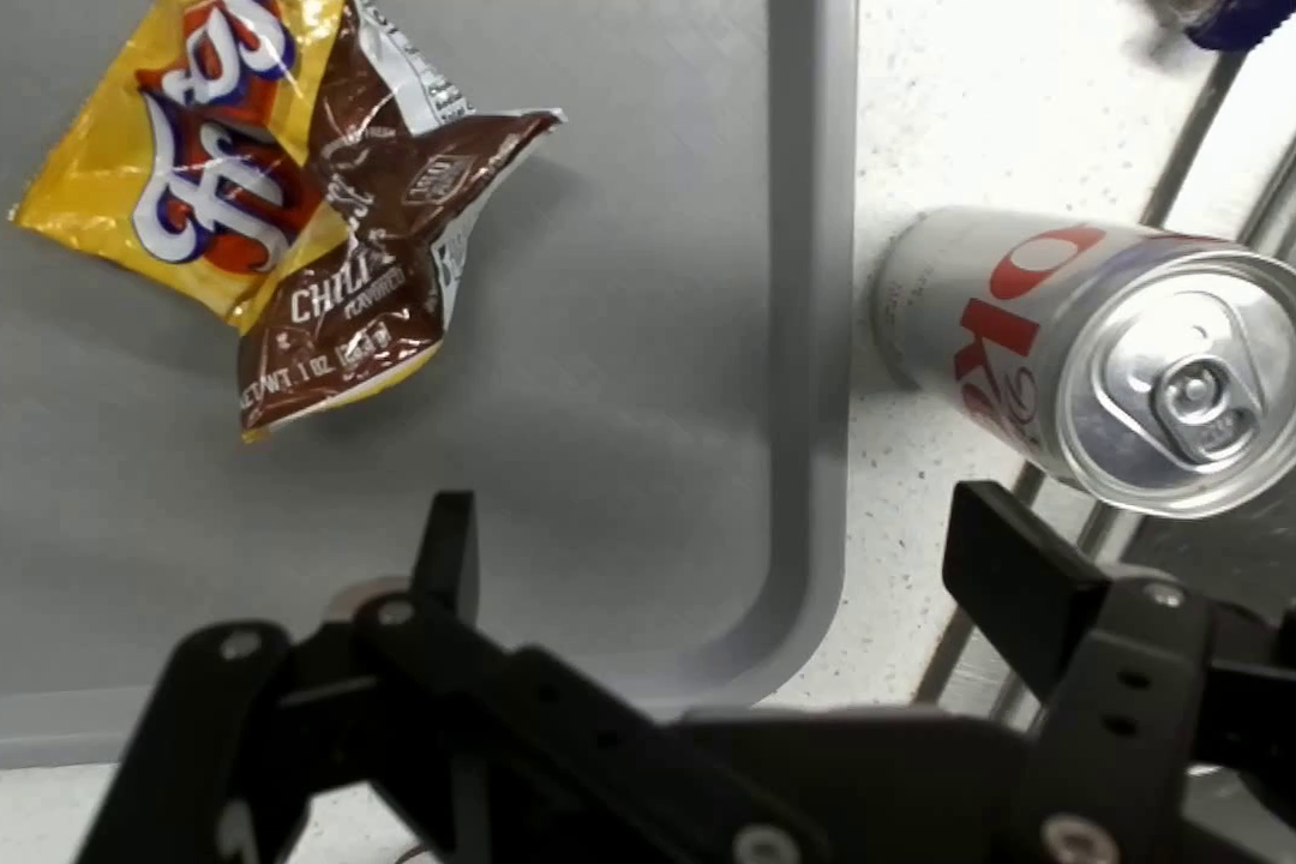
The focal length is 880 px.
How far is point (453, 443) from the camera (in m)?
0.283
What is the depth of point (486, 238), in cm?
26.2
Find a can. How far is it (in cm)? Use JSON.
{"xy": [1108, 337], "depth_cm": 17.0}
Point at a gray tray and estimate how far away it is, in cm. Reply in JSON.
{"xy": [30, 514], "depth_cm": 29.2}
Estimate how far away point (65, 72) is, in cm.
24.8
